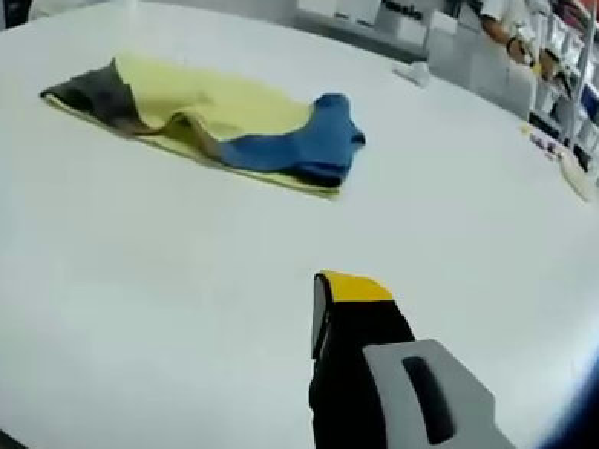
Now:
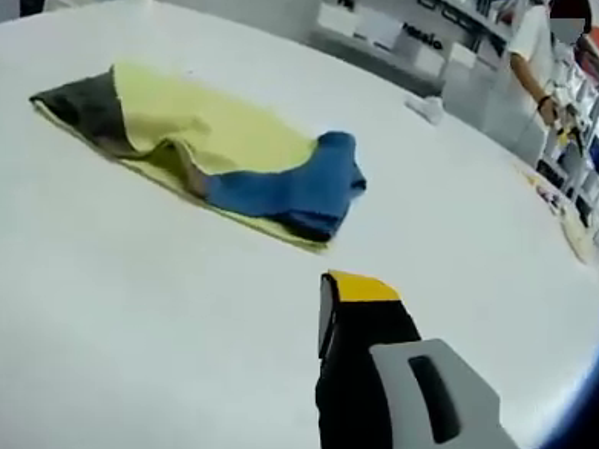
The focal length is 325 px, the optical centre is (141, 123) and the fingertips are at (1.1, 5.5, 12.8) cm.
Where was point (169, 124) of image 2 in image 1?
[177, 101]
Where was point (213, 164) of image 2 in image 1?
[224, 132]
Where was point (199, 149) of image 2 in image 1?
[209, 119]
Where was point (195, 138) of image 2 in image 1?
[204, 111]
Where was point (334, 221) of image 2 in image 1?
[342, 169]
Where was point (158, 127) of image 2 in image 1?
[167, 105]
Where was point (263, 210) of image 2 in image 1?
[275, 165]
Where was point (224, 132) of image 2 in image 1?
[229, 103]
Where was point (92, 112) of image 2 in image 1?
[104, 98]
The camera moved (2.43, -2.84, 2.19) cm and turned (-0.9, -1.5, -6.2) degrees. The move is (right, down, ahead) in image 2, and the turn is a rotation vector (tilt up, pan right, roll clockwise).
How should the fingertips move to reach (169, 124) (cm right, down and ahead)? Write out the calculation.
Match in image 1: (177, 101)
Lens distortion: small
Corrected for the turn = (177, 101) rotated by (0.9, 1.5, 6.2) degrees = (188, 100)
Parallax in y = 100 − 124 = -24 px
Pixels from centre = 100 − 123 = -23 px
Depth = (focal length × move down − pixels from centre × move ahead) ÷ parallax = (325 × (-2.84) − (-23) × 2.19) ÷ (-24) = (-923 − (-50.37)) ÷ (-24) = -872.63 ÷ (-24) = 36.4 cm
Right of the camera = (x − centre x) × depth ÷ focal length = (169 − 141) × 36.4 ÷ 325 = 3.1 cm
Down from the camera = (y − centre y) × depth ÷ focal length = (124 − 123) × 36.4 ÷ 325 = 0.1 cm
From the fingertips = (right, down, depth) − fingertips = (3.1, 0.1, 36.4) − (1.1, 5.5, 12.8) = (2.0, -5.4, 23.6) cm
Between the fingers? no
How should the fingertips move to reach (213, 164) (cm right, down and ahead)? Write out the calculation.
Match in image 1: (224, 132)
Lens distortion: small
Corrected for the turn = (224, 132) rotated by (0.9, 1.5, 6.2) degrees = (232, 136)
Parallax in y = 136 − 164 = -28 px
Pixels from centre = 136 − 123 = 13 px
Depth = (focal length × move down − pixels from centre × move ahead) ÷ parallax = (325 × (-2.84) − 13 × 2.19) ÷ (-28) = (-923 − 28.47) ÷ (-28) = -951.47 ÷ (-28) = 34.0 cm
Right of the camera ≈ 7.8 cm
Down from the camera ≈ 4.5 cm
From the fingertips = (right, down, depth) − fingertips = (7.8, 4.5, 34.0) − (1.1, 5.5, 12.8) = (6.7, -1.0, 21.2) cm
Between the fingers? no
